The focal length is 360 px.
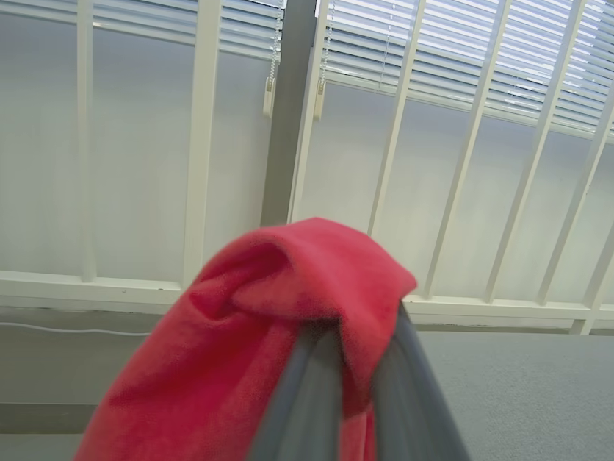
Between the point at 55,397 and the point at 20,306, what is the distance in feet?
1.279

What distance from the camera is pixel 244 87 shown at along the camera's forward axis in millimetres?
950

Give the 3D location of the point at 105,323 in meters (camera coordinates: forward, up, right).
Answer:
(0.984, -0.241, -0.522)

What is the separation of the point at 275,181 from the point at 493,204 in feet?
2.278

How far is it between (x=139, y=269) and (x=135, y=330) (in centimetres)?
17.6

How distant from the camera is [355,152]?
101.5cm

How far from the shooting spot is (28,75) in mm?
874

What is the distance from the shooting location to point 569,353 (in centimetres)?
55.0

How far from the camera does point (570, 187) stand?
1.089m

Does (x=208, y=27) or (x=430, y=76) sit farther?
(x=430, y=76)

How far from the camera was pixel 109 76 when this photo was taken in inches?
35.30

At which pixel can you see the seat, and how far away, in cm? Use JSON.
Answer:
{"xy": [572, 399], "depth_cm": 43.6}

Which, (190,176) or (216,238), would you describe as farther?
(216,238)

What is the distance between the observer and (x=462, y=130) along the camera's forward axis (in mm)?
1016

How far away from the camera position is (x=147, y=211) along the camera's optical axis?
1008 mm

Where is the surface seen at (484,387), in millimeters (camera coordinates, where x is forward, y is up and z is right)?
(448, -205, 232)

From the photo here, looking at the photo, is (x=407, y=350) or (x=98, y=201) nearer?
(x=407, y=350)

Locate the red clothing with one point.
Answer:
(256, 318)

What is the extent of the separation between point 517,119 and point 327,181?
0.517 meters
